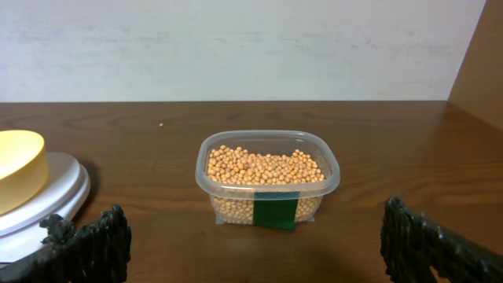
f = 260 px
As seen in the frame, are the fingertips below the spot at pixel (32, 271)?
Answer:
No.
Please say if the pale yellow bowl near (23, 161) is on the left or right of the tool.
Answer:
My answer: left.
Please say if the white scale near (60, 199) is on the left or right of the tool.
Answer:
My answer: left.
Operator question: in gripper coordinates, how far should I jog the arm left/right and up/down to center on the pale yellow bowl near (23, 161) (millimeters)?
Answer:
You'd move 241 millimeters left and 61 millimeters down.
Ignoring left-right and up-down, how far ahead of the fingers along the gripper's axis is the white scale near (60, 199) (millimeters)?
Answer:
About 159 millimeters along the axis.
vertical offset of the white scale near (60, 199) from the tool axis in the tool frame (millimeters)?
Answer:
It's 108 millimeters down in the gripper's frame.
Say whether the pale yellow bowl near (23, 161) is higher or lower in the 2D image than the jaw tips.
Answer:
The pale yellow bowl near (23, 161) is higher in the 2D image.
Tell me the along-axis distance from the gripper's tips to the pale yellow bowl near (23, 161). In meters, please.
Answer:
I'd say 0.161 meters.
